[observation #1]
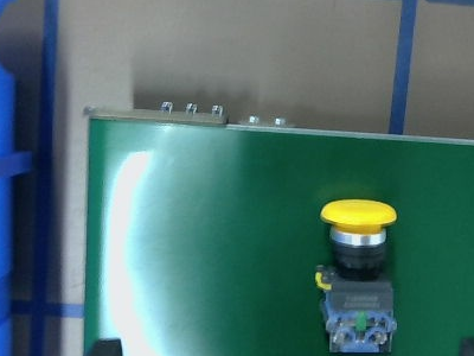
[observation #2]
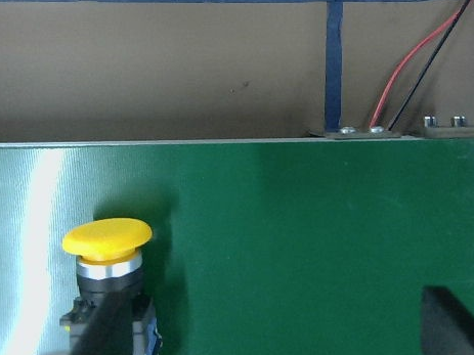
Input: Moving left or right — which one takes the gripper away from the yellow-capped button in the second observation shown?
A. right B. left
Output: A. right
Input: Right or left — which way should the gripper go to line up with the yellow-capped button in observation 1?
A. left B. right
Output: B. right
